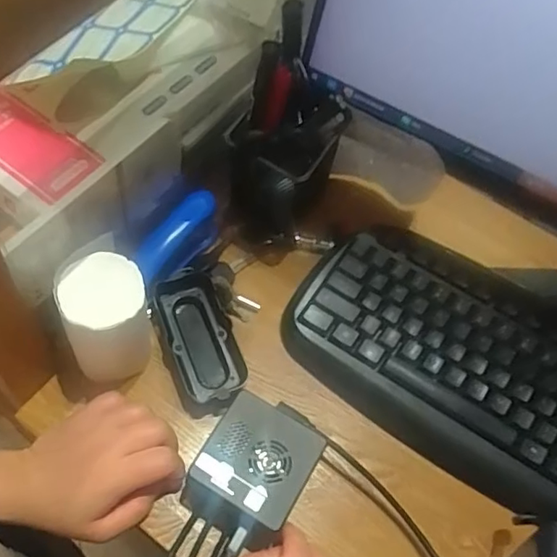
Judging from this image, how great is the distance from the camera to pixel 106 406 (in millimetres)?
399

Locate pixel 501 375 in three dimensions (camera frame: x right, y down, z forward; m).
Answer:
(0.170, 0.078, 0.461)

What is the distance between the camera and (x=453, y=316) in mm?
479

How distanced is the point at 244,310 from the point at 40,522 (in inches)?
9.17

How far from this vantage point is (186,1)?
1.541 ft

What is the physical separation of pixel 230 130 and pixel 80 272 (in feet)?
0.579

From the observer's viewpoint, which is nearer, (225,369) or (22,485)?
(22,485)

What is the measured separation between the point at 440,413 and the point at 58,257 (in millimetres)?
313

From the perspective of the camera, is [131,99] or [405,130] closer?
[131,99]

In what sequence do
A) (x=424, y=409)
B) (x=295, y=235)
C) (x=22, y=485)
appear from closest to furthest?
(x=22, y=485), (x=424, y=409), (x=295, y=235)

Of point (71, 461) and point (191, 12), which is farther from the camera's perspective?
point (191, 12)

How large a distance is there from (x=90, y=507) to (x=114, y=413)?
0.068 metres

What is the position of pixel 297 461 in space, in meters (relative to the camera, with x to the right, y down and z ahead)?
(0.012, 0.128, 0.385)

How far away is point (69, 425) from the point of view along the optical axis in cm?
38.3

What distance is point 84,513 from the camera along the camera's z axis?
35.9 cm

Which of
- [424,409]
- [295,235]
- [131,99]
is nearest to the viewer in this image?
[131,99]

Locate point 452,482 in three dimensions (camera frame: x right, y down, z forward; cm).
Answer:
(13.0, 15.7, 43.8)

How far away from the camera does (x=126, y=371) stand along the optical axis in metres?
0.435

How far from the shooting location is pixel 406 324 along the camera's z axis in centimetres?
47.3

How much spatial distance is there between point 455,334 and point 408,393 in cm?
6.1

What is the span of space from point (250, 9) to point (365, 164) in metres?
0.174

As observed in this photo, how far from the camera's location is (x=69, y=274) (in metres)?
0.365

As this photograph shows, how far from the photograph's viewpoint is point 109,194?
38.5 centimetres
